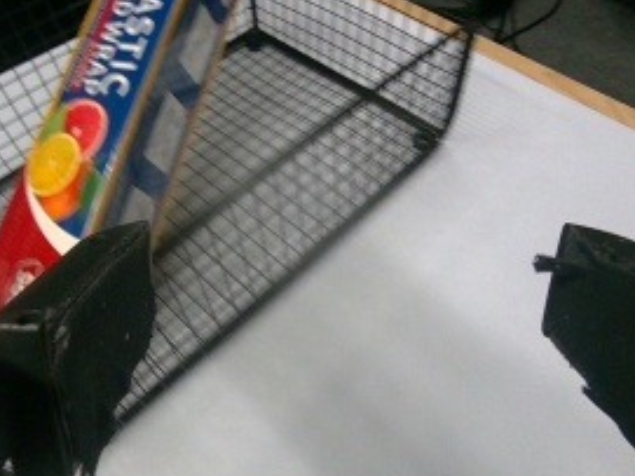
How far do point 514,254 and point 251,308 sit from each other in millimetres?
161

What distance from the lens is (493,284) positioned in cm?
30.1

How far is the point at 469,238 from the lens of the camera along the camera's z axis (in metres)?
0.32

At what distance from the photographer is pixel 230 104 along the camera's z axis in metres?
0.39

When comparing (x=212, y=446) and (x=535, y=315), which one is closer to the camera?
(x=212, y=446)

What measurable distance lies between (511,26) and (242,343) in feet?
5.10

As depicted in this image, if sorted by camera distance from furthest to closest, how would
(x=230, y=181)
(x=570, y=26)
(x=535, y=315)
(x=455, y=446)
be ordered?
1. (x=570, y=26)
2. (x=230, y=181)
3. (x=535, y=315)
4. (x=455, y=446)

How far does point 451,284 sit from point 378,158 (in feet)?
0.34

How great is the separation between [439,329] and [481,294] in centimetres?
3.5

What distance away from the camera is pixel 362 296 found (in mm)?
297

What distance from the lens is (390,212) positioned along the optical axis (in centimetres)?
33.2

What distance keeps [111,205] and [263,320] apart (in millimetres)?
107

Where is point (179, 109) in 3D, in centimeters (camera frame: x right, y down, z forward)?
(-7.2, -6.7, 26.3)

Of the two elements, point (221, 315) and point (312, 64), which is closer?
point (221, 315)

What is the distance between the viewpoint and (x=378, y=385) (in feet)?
0.88

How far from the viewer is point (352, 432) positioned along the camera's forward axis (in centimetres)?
25.4

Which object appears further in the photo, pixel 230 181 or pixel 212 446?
pixel 230 181

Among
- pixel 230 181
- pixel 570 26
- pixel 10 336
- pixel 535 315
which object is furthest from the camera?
pixel 570 26

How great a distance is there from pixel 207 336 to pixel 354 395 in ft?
0.28

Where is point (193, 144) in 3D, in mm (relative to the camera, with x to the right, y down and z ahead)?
(-91, -68, 367)

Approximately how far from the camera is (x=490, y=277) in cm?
30.3

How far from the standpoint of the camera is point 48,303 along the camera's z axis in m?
0.07

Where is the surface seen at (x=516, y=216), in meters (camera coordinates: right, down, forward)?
(0.126, -0.014, 0.329)
